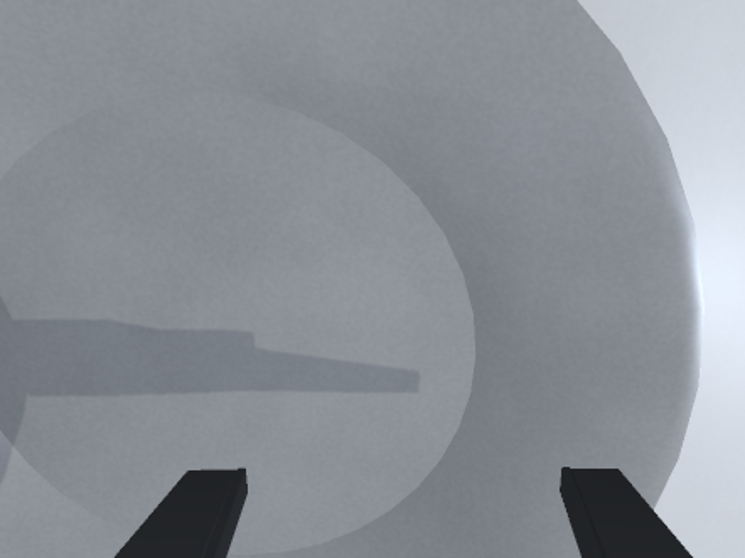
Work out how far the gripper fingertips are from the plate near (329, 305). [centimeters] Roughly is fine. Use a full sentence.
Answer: The gap from the gripper tips to the plate near (329, 305) is around 3 cm.
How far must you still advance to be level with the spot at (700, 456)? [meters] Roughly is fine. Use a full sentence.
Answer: In the gripper's forward direction, the gap from the tips to the spot at (700, 456) measures 0.03 m.
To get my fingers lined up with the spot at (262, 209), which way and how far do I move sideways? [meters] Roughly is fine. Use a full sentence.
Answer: Lining my fingers up with the spot at (262, 209) takes a sideways move of 0.02 m to the left.
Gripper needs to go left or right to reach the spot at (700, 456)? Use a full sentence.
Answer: Relative to the gripper, the spot at (700, 456) is on the right.
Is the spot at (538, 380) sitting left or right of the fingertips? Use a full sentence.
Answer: The spot at (538, 380) is positioned to the gripper's right.
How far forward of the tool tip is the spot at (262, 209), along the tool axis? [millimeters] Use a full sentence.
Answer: To be level with the spot at (262, 209), the gripper must still advance 24 mm.
